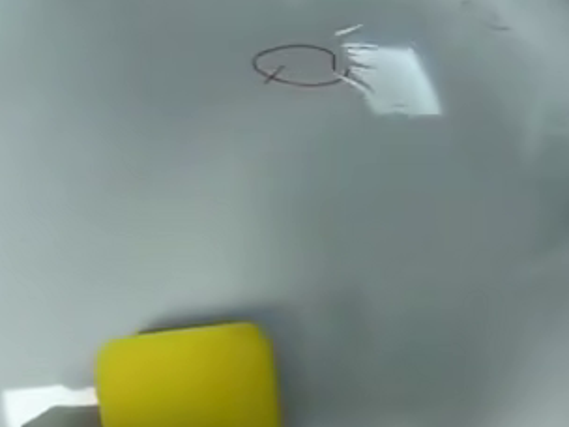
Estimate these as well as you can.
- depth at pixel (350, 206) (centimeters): 14.8
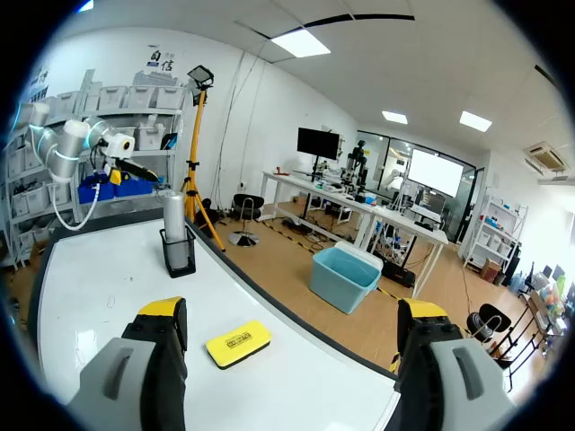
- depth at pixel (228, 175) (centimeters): 275.6
